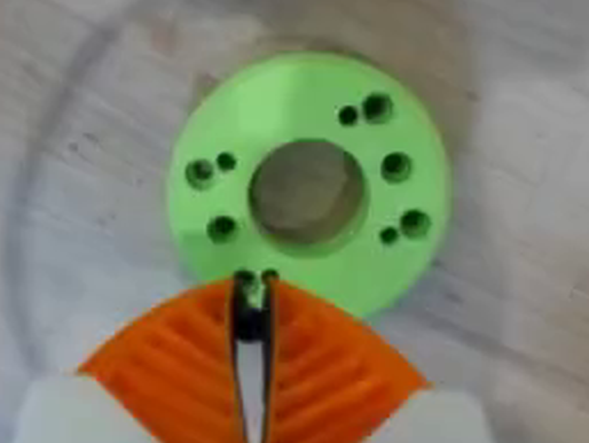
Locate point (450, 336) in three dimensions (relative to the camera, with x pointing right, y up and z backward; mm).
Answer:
(54, -40, -297)

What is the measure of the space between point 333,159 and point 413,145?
1.15 inches

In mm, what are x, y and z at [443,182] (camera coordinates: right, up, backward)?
(46, 12, -266)

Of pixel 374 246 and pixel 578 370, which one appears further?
pixel 578 370

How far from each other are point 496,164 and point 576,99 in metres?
0.032

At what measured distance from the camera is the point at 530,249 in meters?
0.291

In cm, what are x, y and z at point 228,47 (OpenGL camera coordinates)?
(-2.2, 5.6, -27.1)

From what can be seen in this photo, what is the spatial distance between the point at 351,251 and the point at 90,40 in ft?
0.353

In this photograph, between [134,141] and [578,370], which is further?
[578,370]

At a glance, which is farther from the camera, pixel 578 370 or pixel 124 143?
pixel 578 370

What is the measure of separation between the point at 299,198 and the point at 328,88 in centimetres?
4.2

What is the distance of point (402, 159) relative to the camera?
0.885 ft

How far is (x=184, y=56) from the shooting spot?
27.1cm

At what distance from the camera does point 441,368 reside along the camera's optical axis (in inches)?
11.81

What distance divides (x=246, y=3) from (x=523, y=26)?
3.46 inches

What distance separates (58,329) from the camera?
290 mm

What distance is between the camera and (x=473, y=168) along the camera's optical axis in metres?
0.284

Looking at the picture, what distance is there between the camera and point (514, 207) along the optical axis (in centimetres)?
28.8

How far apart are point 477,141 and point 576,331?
77 millimetres

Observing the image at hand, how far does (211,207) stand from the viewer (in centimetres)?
26.3

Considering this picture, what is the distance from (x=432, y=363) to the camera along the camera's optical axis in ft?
0.983
